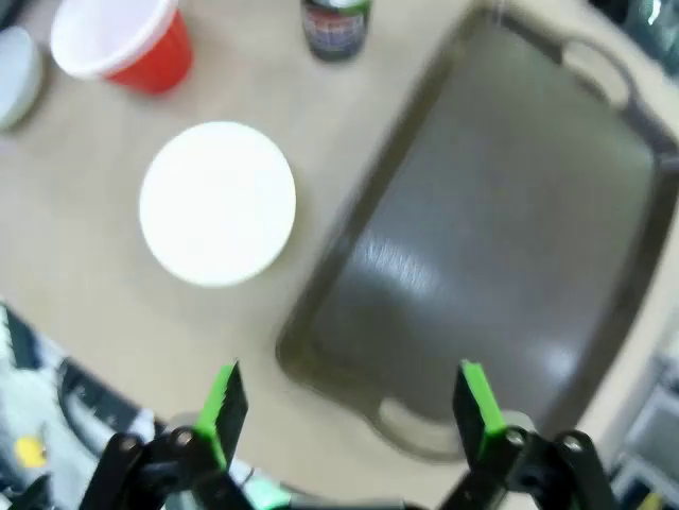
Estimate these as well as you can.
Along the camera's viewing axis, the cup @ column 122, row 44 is 19 centimetres out.
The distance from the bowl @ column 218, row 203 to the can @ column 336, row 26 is 15 centimetres.
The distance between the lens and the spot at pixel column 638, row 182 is 31 centimetres.
